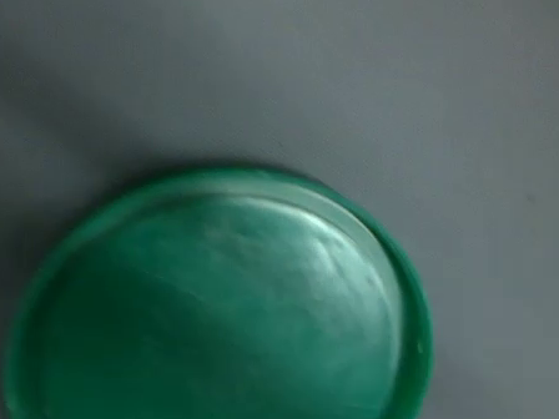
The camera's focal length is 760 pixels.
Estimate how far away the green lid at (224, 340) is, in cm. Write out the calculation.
Real span ≈ 8.9 cm
Opposite edges: (5, 390), (423, 295)
Span in the image = √((423 − 5)² + (390 − 295)²) = 429 px
Depth = focal length × real span / span in the image = 760 × 8.9 / 429 = 15.8 cm
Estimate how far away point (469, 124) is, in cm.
15.2
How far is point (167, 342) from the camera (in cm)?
15.7
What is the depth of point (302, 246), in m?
0.153
